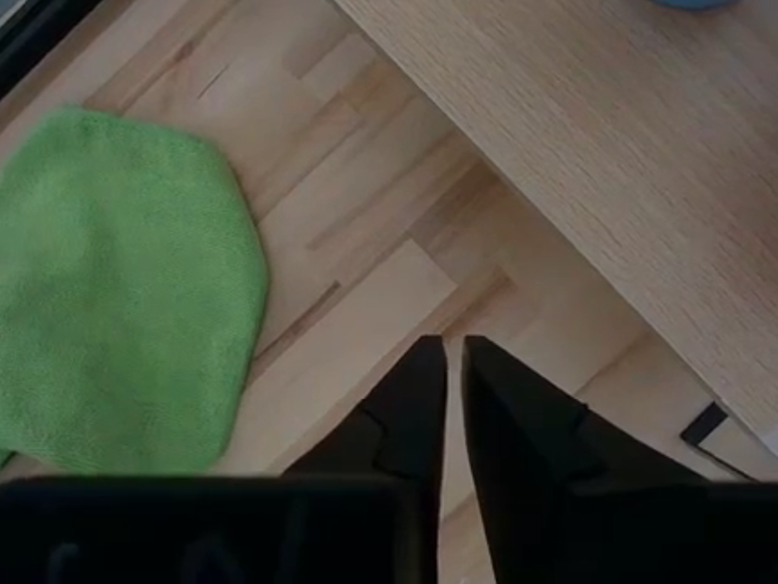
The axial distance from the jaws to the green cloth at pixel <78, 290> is 22.0 centimeters.
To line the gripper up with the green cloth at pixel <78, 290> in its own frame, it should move 20.4 centimeters to the left and 7.4 centimeters down.
